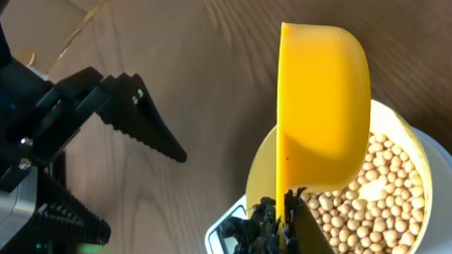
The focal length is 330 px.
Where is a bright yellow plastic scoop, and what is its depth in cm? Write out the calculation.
Position in the image: (325, 80)
Edge pixels: (278, 120), (369, 122)
Apparent size = √((369 - 278)² + (122 - 120)²) = 91 px
Real size ≈ 3.0 cm
Distance = focal length × real size / apparent size = 330 × 3.0 / 91 = 10.9 cm
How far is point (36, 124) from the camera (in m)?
0.211
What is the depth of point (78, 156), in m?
0.575
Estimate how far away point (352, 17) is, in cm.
34.3
